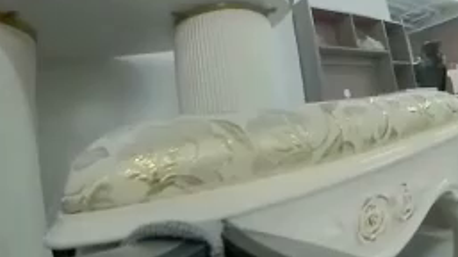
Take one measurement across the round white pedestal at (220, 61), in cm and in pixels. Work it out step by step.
Actual size ≈ 25.2 cm
Opposite edges: (175, 64), (272, 58)
Apparent size = sqrt((272 - 175)^2 + (64 - 58)^2) = 97 px
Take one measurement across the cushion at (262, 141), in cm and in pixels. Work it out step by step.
Actual size ≈ 3.0 cm
Opposite edges: (257, 112), (269, 175)
Apparent size = sqrt((269 - 257)^2 + (175 - 112)^2) = 64 px
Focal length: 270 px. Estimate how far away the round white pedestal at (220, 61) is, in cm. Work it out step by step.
Depth = focal length * actual size / apparent size = 270 * 25.2 / 97 = 70.1 cm
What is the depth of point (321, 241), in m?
0.128
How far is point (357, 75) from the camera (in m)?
1.488
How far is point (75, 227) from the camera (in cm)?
8.9
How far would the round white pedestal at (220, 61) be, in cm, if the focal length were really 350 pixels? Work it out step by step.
Depth = focal length * actual size / apparent size = 350 * 25.2 / 97 = 90.9 cm
